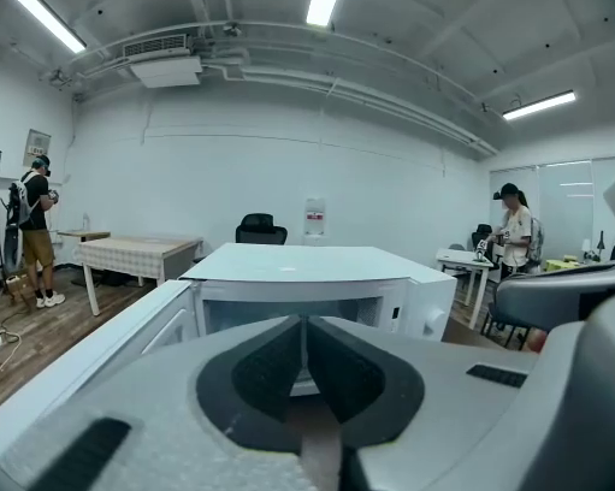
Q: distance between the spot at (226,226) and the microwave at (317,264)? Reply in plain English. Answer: The spot at (226,226) and the microwave at (317,264) are 2.20 metres apart.
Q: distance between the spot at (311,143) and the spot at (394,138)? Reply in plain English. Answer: The spot at (311,143) and the spot at (394,138) are 1.44 metres apart.
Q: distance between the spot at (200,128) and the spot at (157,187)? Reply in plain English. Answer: The spot at (200,128) and the spot at (157,187) are 1.01 metres apart.
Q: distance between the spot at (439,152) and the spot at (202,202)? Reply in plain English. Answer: The spot at (439,152) and the spot at (202,202) are 4.13 metres apart.
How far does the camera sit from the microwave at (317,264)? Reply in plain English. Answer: The camera is separated from the microwave at (317,264) by 0.34 metres.
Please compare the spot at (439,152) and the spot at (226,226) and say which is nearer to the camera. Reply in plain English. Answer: Between the spot at (226,226) and the spot at (439,152), the nearer to the camera turns out to be the spot at (226,226).
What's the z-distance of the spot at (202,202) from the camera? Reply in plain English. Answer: The z-distance from the camera to the spot at (202,202) is 2.13 metres.
